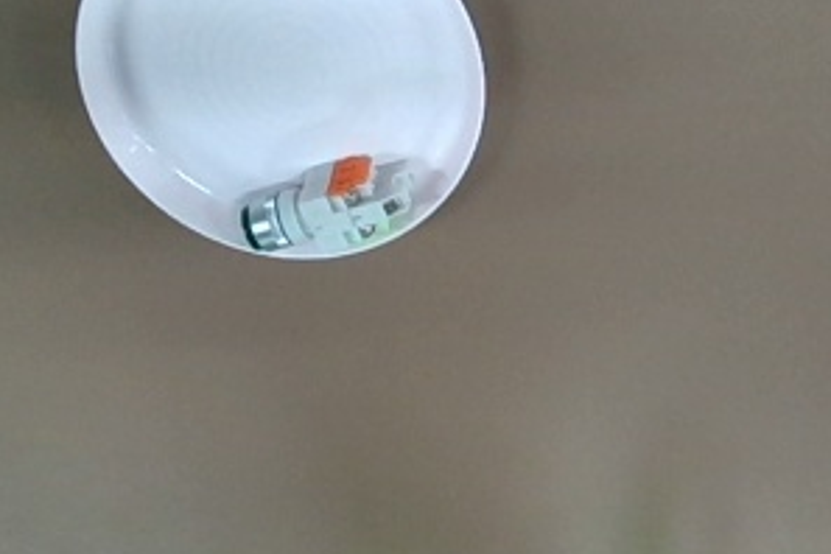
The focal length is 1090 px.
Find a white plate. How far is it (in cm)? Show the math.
Pixel: (270, 34)
Edge pixels: (82, 88), (473, 35)
Apparent size = sqrt((473 - 82)^2 + (88 - 35)^2) = 395 px
True size ≈ 18.1 cm
Depth = focal length * true size / apparent size = 1090 * 18.1 / 395 = 49.9 cm
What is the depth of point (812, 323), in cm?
60.5
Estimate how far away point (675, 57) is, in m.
0.51
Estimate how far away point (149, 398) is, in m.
0.62
